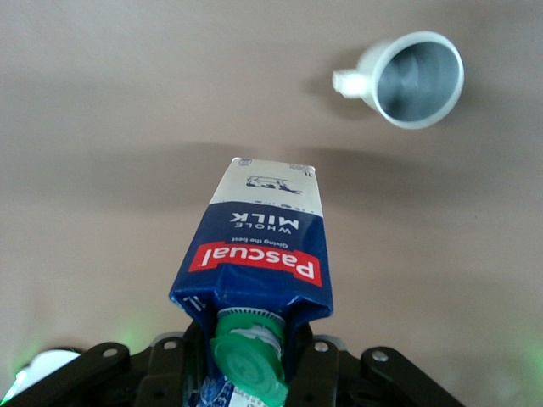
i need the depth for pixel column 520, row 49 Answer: 38.1 cm.
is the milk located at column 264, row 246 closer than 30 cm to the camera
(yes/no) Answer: yes
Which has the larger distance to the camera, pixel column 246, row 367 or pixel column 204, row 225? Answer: My answer is pixel column 204, row 225.
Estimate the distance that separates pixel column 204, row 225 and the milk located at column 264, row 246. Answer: My estimate is 3.5 cm.
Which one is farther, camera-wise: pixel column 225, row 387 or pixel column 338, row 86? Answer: It's pixel column 338, row 86.
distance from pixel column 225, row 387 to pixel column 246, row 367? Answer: Roughly 1.9 cm.
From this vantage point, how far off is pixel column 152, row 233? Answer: Estimated at 49.2 cm.
